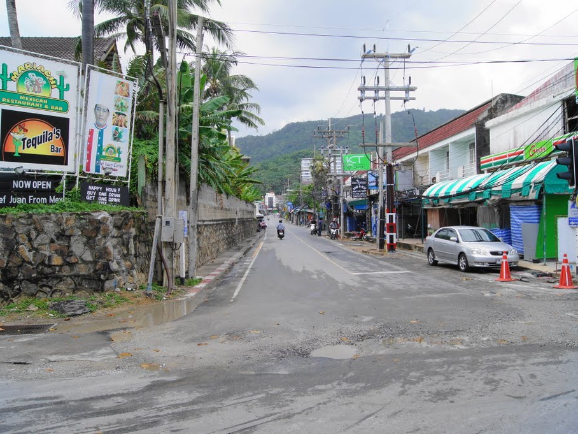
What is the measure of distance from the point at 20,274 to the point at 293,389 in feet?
25.6

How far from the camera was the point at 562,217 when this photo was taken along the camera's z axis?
658 inches

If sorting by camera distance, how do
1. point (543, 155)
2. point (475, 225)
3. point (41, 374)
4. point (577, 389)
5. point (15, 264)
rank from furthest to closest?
point (475, 225), point (543, 155), point (15, 264), point (41, 374), point (577, 389)

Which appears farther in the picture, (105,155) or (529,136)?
(529,136)

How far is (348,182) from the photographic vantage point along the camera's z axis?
56.8 meters

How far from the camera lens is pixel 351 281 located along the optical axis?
44.1ft

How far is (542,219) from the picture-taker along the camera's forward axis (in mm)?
16805

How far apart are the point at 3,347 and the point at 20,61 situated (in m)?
6.82

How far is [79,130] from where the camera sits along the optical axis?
11.8 meters

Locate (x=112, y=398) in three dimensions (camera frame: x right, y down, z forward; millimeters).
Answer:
(-1915, 1969, 4820)

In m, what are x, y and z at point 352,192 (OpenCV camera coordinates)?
(5.45, -2.13, 37.66)

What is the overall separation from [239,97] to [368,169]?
47.4 feet

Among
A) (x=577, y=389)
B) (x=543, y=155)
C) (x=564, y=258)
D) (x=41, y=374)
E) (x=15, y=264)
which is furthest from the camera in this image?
(x=543, y=155)

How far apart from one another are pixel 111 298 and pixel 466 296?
27.5 feet

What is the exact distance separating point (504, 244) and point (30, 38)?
1037 inches

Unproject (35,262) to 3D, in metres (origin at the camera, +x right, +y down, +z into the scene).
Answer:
(-5.68, 1.03, 10.00)

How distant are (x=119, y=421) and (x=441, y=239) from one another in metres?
15.3

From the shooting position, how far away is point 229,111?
16.8 metres

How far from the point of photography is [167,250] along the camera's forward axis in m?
12.4

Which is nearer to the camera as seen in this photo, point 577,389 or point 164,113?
point 577,389

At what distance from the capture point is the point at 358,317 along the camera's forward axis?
8440mm

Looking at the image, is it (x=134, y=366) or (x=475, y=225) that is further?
(x=475, y=225)

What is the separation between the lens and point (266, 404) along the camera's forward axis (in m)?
4.55
